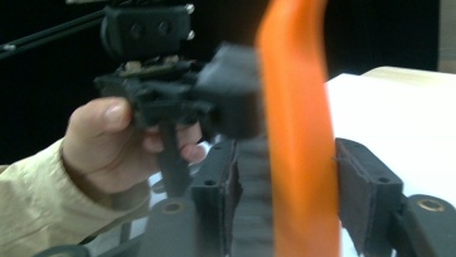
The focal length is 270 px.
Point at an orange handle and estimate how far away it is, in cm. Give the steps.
Location: (297, 120)
Edge pixels: (270, 146), (334, 143)
Apparent span = sqrt((334 - 270)^2 + (146 - 143)^2) = 64 px
Physical span: about 2.0 cm
Distance = focal length * physical span / apparent span = 270 * 2.0 / 64 = 8.4 cm
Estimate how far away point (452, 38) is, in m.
1.33
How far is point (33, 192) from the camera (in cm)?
22.9
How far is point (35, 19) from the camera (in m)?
0.95
